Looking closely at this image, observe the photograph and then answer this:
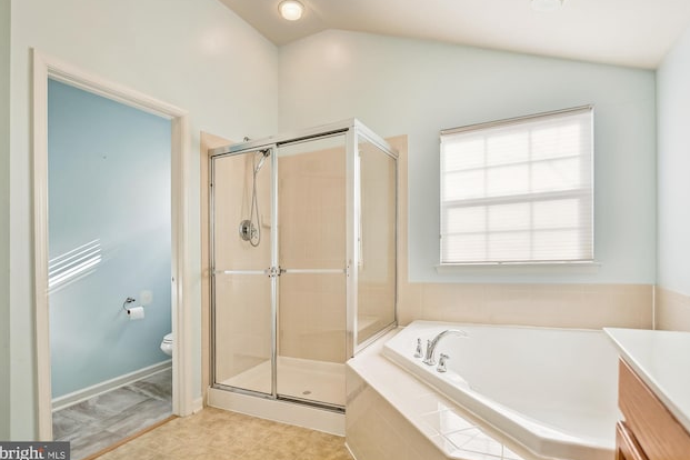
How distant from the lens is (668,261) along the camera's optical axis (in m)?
2.01

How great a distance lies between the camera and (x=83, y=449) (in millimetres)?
2065

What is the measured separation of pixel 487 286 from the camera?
2529mm

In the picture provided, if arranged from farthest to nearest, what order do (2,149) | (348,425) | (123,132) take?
(123,132), (348,425), (2,149)

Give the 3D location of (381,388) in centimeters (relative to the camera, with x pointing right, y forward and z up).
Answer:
(17, 166, -71)

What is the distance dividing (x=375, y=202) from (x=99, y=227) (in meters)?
2.21

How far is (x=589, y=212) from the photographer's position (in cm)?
225

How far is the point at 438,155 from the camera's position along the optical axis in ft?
8.91

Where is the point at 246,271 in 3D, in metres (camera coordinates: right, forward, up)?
(-0.70, 2.64, -0.30)

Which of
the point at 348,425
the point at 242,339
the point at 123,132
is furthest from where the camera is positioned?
the point at 123,132

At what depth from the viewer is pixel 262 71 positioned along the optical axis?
3.27 metres

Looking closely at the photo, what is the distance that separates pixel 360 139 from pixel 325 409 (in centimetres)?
167

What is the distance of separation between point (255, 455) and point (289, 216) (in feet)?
4.70

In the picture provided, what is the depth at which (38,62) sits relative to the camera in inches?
67.4

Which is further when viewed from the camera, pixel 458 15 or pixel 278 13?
pixel 278 13

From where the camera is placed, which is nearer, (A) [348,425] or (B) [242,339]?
(A) [348,425]

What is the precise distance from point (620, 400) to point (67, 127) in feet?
11.6

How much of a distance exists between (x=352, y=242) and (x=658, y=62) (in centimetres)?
200

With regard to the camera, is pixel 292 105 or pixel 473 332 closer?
pixel 473 332

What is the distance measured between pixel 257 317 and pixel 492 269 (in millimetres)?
1659

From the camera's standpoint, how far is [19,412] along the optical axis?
5.39ft

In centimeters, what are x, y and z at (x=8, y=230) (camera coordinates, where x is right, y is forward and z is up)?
(-146, 162, 0)

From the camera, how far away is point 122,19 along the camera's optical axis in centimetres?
212
